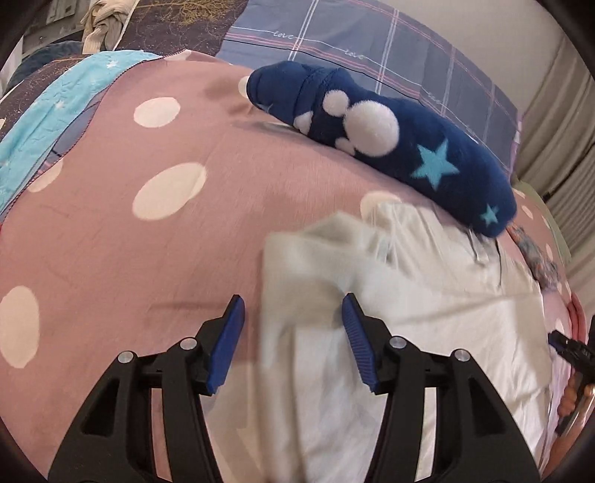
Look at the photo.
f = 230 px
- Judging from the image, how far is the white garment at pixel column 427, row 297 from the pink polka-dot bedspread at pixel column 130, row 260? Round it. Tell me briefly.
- Approximately 22 centimeters.
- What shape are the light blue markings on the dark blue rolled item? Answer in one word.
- Stars
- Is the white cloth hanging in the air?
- No, it's lying on the bed.
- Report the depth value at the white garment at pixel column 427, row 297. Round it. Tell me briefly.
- Roughly 15 centimeters from the viewpoint.
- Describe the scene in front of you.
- You are looking down at a bed covered in pink fabric with pale dots. A crumpled white garment lies in front of your gripper, with a rolled dark blue fabric item behind it. Other patterned fabrics are at the back, and part of another gripper and a hand show at the right edge.
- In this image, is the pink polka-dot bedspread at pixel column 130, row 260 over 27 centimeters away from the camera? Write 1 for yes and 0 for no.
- 0
